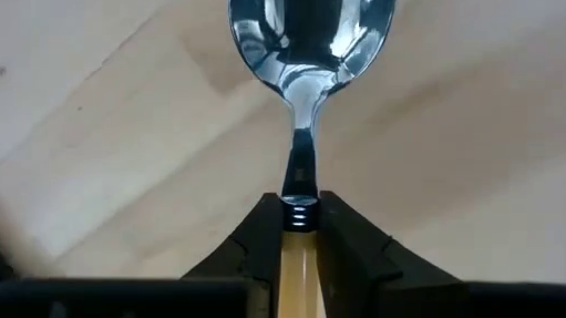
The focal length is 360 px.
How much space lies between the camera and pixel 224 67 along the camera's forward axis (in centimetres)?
15.4

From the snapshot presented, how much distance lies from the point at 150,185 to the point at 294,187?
112mm

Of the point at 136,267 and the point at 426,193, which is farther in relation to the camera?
the point at 136,267

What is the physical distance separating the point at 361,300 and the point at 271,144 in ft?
0.345

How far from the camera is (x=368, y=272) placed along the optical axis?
62mm

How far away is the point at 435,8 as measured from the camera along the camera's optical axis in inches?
5.19

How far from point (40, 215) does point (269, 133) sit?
0.505ft

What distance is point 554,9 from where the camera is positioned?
0.411 feet

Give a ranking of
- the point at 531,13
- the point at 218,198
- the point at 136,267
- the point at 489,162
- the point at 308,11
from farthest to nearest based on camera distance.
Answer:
the point at 136,267, the point at 218,198, the point at 489,162, the point at 531,13, the point at 308,11

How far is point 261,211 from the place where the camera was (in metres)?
0.092

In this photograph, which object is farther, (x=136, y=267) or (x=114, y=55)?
(x=136, y=267)

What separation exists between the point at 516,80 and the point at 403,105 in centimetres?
4.0

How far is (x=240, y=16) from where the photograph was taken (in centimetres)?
10.7

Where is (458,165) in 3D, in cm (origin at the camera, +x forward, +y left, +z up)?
(15.0, -7.1, -0.3)

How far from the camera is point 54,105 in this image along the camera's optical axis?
0.587 ft

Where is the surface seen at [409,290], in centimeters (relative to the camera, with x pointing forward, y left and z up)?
(4.8, -1.7, -1.7)

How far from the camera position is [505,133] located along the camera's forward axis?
0.467 ft
